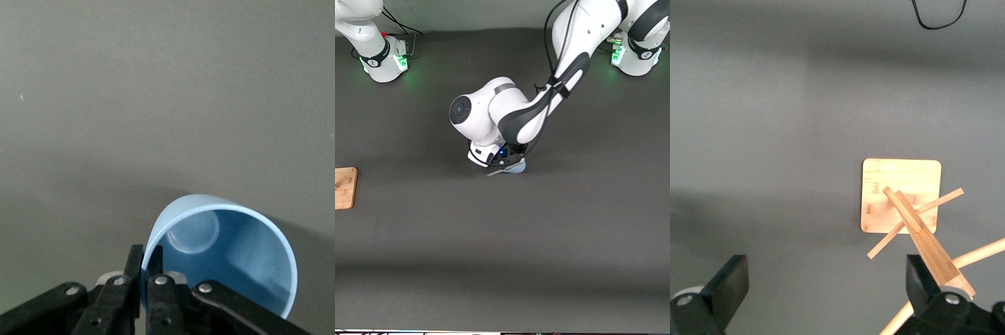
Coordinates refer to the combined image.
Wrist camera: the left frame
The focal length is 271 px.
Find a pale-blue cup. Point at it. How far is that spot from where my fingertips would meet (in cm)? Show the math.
Where the fingertips would meet: pixel (147, 272), depth ~ 16.4 cm
Pale-blue cup: pixel (239, 258), depth ~ 19.1 cm
Ahead = object depth - fingertip depth = 19.1 - 16.4 = 2.7 cm
Right of the fingertips ~ 6.3 cm
Down from the fingertips ~ 0.0 cm
Distance = sqrt(ahead**2 + right**2 + down**2) = sqrt(2.7**2 + 6.3**2 + 0.0**2) = 6.9 cm
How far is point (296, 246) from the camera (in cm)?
23.3
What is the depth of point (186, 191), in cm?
26.5
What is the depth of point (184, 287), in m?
0.12
